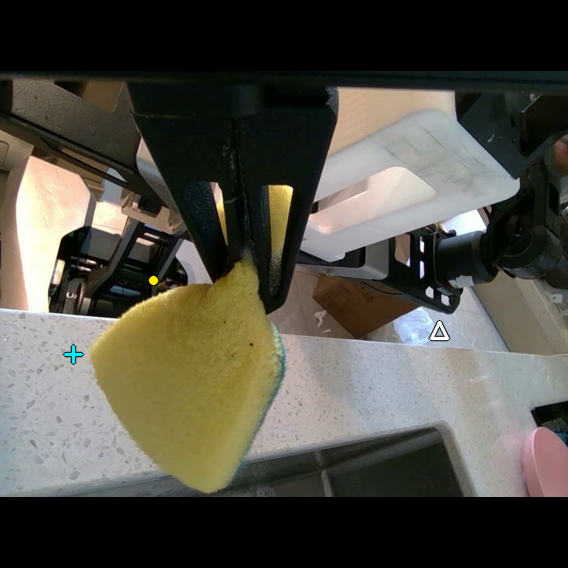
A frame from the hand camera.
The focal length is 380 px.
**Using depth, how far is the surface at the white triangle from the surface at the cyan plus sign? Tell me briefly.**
Estimated: 2528 mm.

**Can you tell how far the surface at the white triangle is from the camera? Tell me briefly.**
It's about 2463 mm away.

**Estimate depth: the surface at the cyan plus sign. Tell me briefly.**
Looks like 225 mm.

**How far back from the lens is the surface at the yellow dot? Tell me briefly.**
Its depth is about 979 mm.

